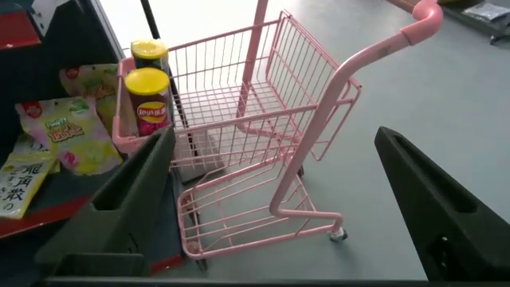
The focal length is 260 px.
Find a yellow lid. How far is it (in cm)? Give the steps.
Pixel: (147, 80)
Opposite edges: (124, 81), (169, 81)
Span in the image = 169 - 124 = 45 px
Actual span: about 6.9 cm
Distance = focal length * actual span / span in the image = 260 * 6.9 / 45 = 39.9 cm
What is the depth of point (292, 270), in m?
1.076
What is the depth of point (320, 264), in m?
1.091
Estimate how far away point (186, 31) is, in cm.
239.0
